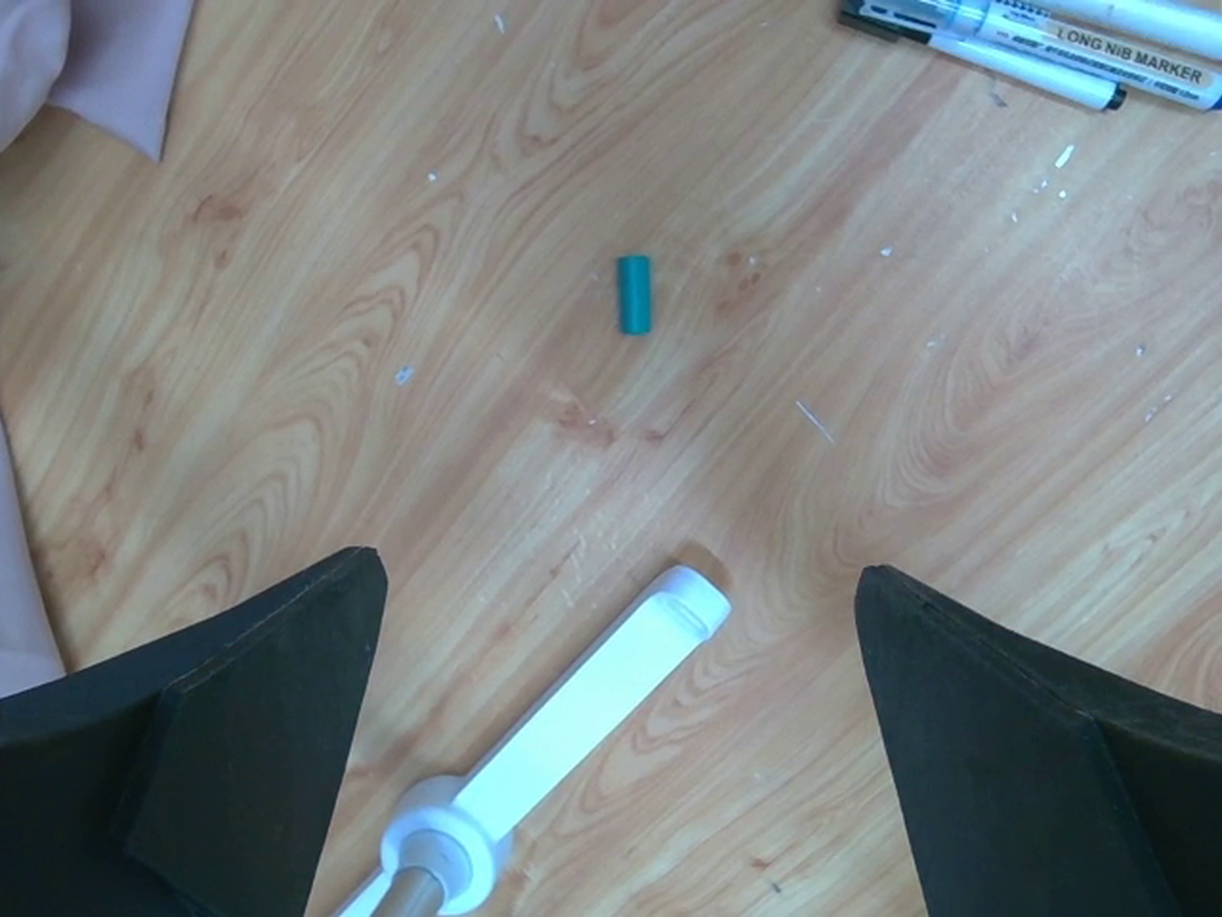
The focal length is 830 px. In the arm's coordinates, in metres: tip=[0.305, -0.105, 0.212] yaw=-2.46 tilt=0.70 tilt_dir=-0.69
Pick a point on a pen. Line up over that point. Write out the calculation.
Pen: pixel (1089, 90)
Going straight down, the gripper lands at: (699, 426)
Error right in the picture ≈ 0.133 m
Error up in the picture ≈ 0.126 m
Picture right, in the arm's axes = (cos(yaw), sin(yaw)) = (cos(-2.46), sin(-2.46)) = (-0.777, -0.630)
Picture up, in the arm's axes = (-sin(yaw), cos(yaw)) = (0.630, -0.777)
Move = error right × picture right + error up × picture up = 0.133 × (-0.777, -0.630) + 0.126 × (0.630, -0.777) = (-0.024, -0.182) m
Target = tip + move = (0.305, -0.105) + (-0.024, -0.182) = (0.281, -0.287) m
Distance to move = √((-0.024)² + (-0.182)²) = 0.184 m
Lined up before moving (within 0.02 m)? 0.184 ≥ 0.02, so no
